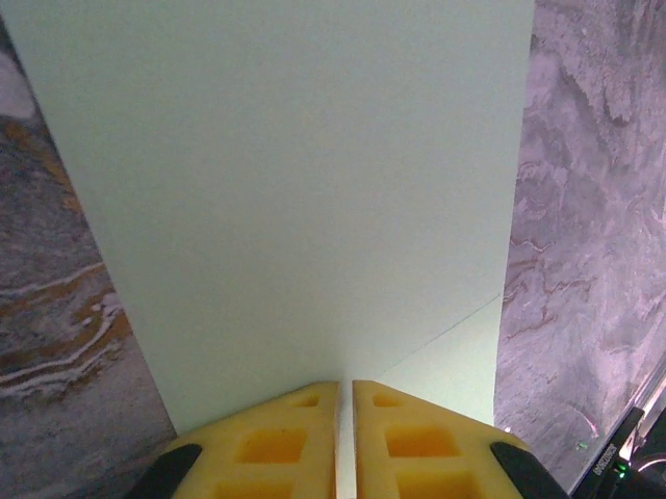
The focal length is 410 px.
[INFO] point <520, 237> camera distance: 137 millimeters
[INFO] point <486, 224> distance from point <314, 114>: 70 millimeters
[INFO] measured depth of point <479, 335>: 135 millimeters
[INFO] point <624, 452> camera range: 385 millimeters
